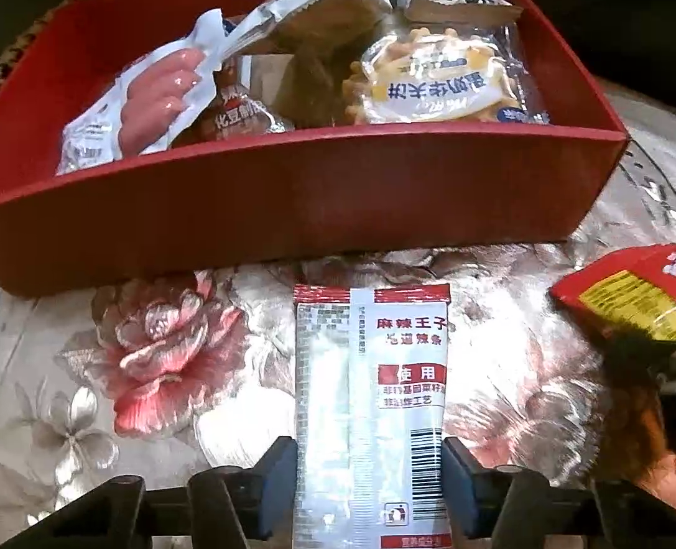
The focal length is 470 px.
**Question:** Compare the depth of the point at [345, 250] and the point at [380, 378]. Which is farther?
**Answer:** the point at [345, 250]

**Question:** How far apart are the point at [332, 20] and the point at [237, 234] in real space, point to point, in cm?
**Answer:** around 10.6 centimeters

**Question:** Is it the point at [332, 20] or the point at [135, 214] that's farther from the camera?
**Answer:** the point at [332, 20]

